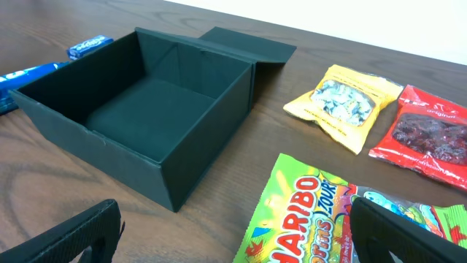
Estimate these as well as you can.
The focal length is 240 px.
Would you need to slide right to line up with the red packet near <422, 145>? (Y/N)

Y

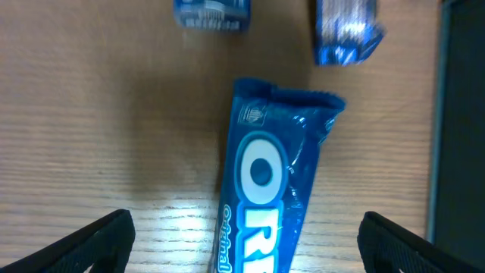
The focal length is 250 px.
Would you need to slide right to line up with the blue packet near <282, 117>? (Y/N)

Y

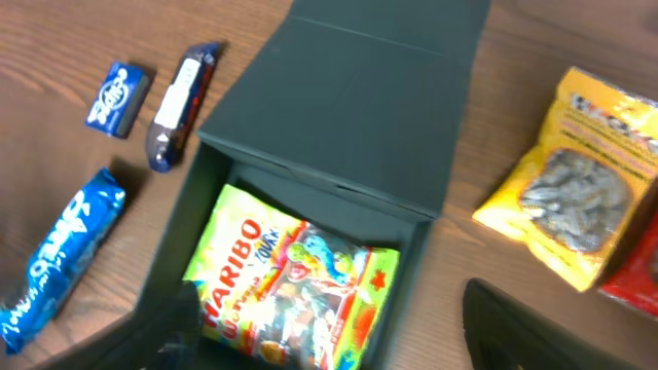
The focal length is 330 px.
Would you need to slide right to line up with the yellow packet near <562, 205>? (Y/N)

Y

